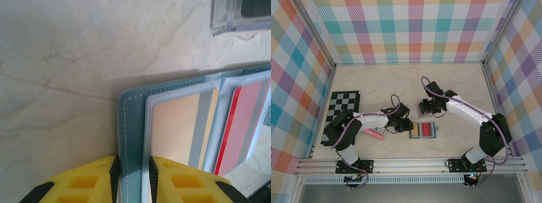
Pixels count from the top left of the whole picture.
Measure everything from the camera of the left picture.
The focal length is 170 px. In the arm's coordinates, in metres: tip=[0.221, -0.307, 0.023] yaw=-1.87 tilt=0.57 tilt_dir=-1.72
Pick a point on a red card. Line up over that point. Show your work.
Red card: pixel (250, 127)
Spot straight below the gripper: (134, 164)
Error right in the image ≈ 0.120 m
Error up in the image ≈ -0.010 m, after correcting for the viewing angle (in raw pixels, the point is above the landing spot)
Image right, in the arm's axes = (cos(yaw), sin(yaw)) = (cos(-1.87), sin(-1.87)) = (-0.295, -0.956)
Image up, in the arm's axes = (-sin(yaw), cos(yaw)) = (0.956, -0.295)
Move = error right · image right + error up · image up = 0.120 · (-0.295, -0.956) + (-0.010) · (0.956, -0.295) = (-0.045, -0.112) m
Target = tip + move = (0.221, -0.307) + (-0.045, -0.112) = (0.176, -0.419) m
Length of the move = √((-0.045)² + (-0.112)²) = 0.121 m
Lined up before the move (within 0.02 m)? 0.121 ≥ 0.02, so no
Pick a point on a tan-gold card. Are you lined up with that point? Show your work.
Tan-gold card: pixel (173, 131)
Spot straight below the gripper: (134, 164)
Error right in the image ≈ 0.028 m
Error up in the image ≈ 0.013 m
Image right, in the arm's axes = (cos(yaw), sin(yaw)) = (cos(-1.87), sin(-1.87)) = (-0.295, -0.956)
Image up, in the arm's axes = (-sin(yaw), cos(yaw)) = (0.956, -0.295)
Move = error right · image right + error up · image up = 0.028 · (-0.295, -0.956) + 0.013 · (0.956, -0.295) = (0.004, -0.031) m
Target = tip + move = (0.221, -0.307) + (0.004, -0.031) = (0.225, -0.338) m
Length of the move = √(0.004² + (-0.031)²) = 0.031 m
Lined up (within 0.02 m)? 0.031 ≥ 0.02, so no
